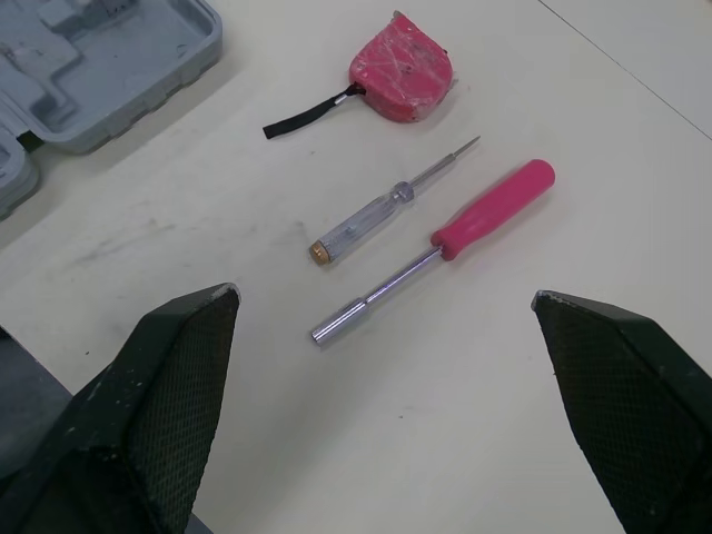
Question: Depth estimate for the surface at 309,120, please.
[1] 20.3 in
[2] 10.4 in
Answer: [2]

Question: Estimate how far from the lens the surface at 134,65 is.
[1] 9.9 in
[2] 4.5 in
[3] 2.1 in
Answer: [1]

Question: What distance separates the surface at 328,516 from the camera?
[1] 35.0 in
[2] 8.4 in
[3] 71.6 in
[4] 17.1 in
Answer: [2]

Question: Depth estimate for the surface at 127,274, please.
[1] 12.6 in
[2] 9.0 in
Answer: [2]

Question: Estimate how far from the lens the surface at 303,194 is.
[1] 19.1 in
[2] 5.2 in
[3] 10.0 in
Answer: [3]

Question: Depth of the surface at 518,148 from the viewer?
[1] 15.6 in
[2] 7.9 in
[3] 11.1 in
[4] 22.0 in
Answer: [3]

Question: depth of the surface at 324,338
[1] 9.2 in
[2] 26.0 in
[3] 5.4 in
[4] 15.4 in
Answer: [1]

